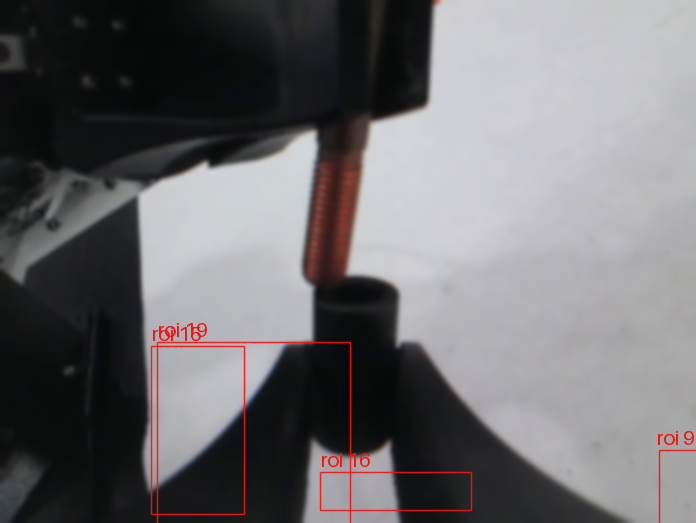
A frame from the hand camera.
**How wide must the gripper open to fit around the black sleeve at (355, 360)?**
0.017m

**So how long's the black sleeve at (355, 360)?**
0.036m

